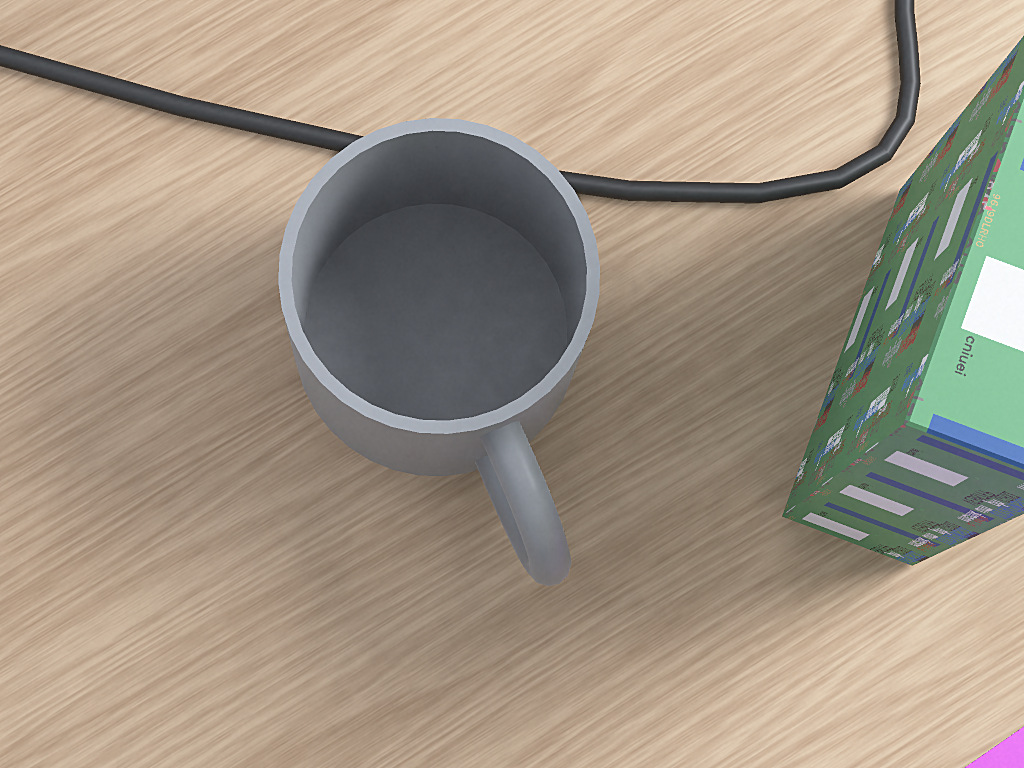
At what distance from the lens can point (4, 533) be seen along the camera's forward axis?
26.49 inches

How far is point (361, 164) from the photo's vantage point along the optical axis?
24.45 inches

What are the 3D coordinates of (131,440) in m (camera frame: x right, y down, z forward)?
(-0.097, 0.014, 0.678)

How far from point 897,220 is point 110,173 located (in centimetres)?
20.2

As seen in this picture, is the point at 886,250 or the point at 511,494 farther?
the point at 886,250

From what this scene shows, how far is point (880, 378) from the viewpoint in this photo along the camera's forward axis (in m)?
0.58

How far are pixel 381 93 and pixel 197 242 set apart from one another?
0.06 metres

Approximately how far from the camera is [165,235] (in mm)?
686

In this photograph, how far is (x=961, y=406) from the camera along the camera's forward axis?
0.51 m

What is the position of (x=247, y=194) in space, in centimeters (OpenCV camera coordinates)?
(-6.8, -4.9, 68.9)

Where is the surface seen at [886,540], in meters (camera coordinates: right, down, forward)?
(0.092, 0.038, 0.656)

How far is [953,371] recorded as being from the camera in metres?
0.51

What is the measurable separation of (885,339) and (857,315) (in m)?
0.08

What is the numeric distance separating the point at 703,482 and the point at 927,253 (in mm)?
123

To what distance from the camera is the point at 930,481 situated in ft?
1.84

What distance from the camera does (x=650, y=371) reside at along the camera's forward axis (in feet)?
2.25

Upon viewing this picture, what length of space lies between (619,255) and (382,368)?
6.8 cm

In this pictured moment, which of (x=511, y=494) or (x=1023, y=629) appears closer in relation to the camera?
(x=511, y=494)

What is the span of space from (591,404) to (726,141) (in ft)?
0.26

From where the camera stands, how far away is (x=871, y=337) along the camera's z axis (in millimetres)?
628
